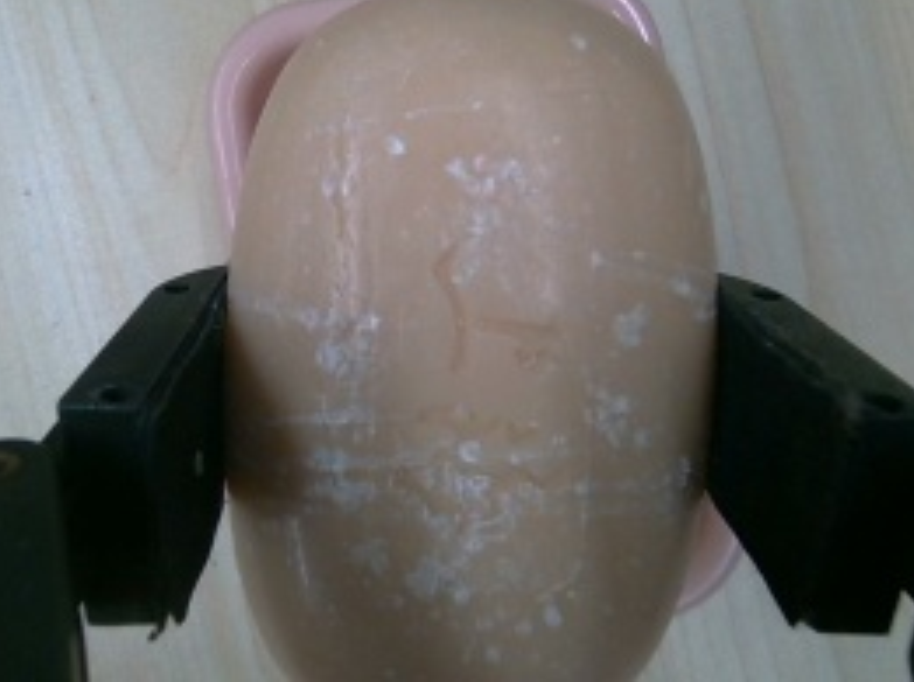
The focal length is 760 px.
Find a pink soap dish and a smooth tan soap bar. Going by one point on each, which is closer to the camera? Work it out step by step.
Pink soap dish: at (264, 43), depth ~ 13.9 cm
Smooth tan soap bar: at (471, 344), depth ~ 6.9 cm
Depths: 6.9 < 13.9
Closer to the camera: smooth tan soap bar
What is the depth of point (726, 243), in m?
0.172
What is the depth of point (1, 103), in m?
0.173
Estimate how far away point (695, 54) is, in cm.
17.3
